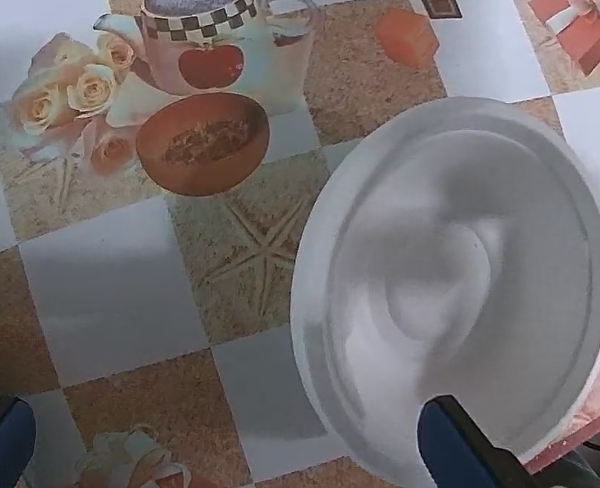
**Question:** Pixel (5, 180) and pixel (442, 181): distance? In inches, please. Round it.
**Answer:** 7 inches.

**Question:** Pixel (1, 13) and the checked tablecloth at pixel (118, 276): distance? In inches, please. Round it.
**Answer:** 5 inches.

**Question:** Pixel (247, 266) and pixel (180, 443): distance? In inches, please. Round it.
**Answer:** 3 inches.

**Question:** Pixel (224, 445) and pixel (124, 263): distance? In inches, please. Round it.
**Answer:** 3 inches.

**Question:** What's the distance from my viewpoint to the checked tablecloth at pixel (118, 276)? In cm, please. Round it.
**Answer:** 17 centimeters.

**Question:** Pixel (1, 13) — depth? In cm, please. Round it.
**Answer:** 16 centimeters.

